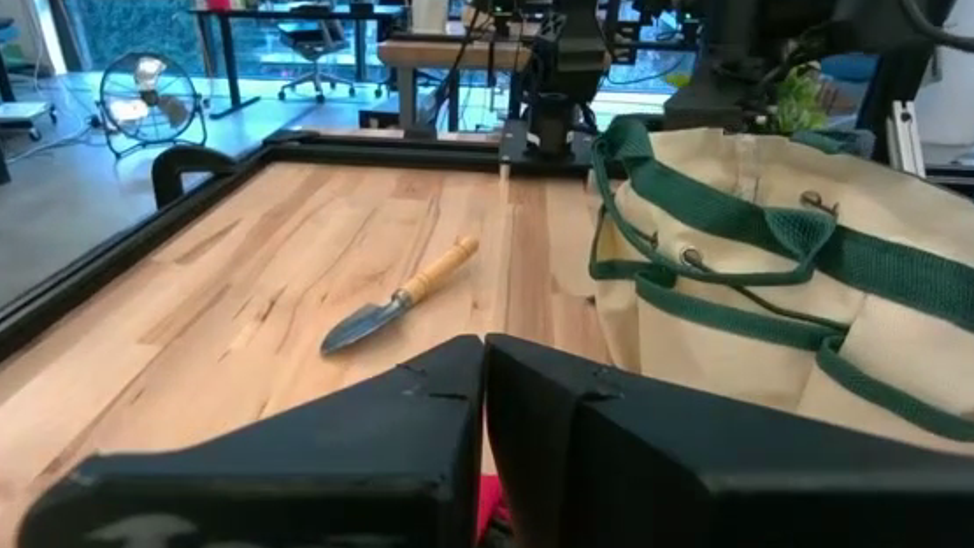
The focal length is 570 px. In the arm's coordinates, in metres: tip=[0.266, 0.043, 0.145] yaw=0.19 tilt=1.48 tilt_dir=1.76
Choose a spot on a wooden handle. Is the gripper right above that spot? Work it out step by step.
Wooden handle: pixel (425, 281)
Going straight down, the gripper lands: below the picture
Error right in the picture ≈ -0.016 m
Error up in the picture ≈ 0.309 m
Picture right, in the arm's axes = (cos(yaw), sin(yaw)) = (cos(0.19), sin(0.19)) = (0.982, 0.189)
Picture up, in the arm's axes = (-sin(yaw), cos(yaw)) = (-0.189, 0.982)
Move = error right × picture right + error up × picture up = -0.016 × (0.982, 0.189) + 0.309 × (-0.189, 0.982) = (-0.074, 0.300) m
Goal = tip + move = (0.266, 0.043) + (-0.074, 0.300) = (0.192, 0.343) m
Length of the move = √((-0.074)² + 0.300²) = 0.309 m
Lined up (within 0.02 m)? 0.309 ≥ 0.02, so no
